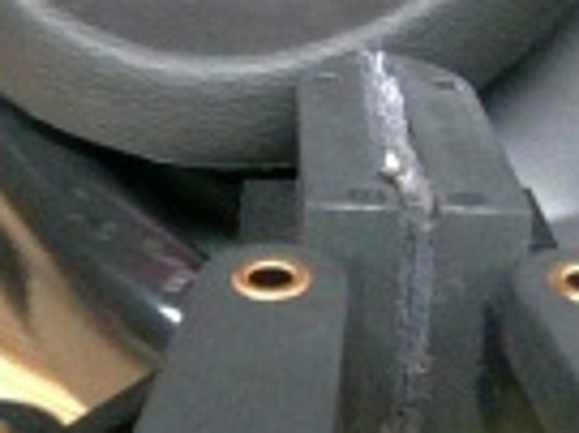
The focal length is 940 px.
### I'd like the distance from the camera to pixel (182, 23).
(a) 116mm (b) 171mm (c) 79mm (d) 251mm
a

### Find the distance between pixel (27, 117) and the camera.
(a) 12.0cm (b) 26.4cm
a

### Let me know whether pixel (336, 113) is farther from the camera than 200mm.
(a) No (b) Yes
a

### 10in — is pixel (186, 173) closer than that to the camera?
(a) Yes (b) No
a

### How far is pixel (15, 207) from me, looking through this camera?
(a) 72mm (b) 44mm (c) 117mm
c

